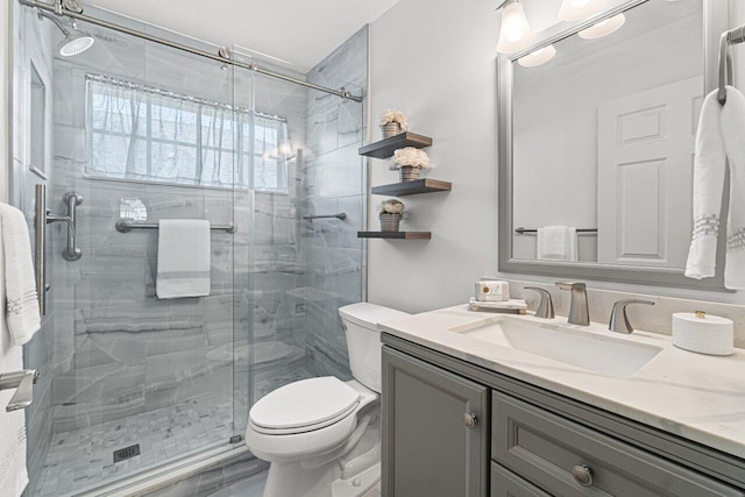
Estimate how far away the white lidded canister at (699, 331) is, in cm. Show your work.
Edge pixels: (671, 329), (734, 337)
Actual size ≈ 14.6 cm
Size in the image = √((734 − 671)² + (337 − 329)²) = 64 px
Focal length ≈ 330 px
Depth = focal length × actual size ÷ size in the image = 330 × 14.6 ÷ 64 = 75.3 cm
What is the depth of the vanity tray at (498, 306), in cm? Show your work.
Edge pixels: (468, 304), (527, 307)
Actual size ≈ 21.2 cm
Size in the image = √((527 − 468)² + (307 − 304)²) = 59 px
Depth = focal length × actual size ÷ size in the image = 330 × 21.2 ÷ 59 = 118.6 cm
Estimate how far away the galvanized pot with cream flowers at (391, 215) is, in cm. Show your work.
Edge pixels: (391, 198), (391, 232)
Actual size ≈ 17.1 cm
Size in the image = 232 − 198 = 34 px
Depth = focal length × actual size ÷ size in the image = 330 × 17.1 ÷ 34 = 166.0 cm
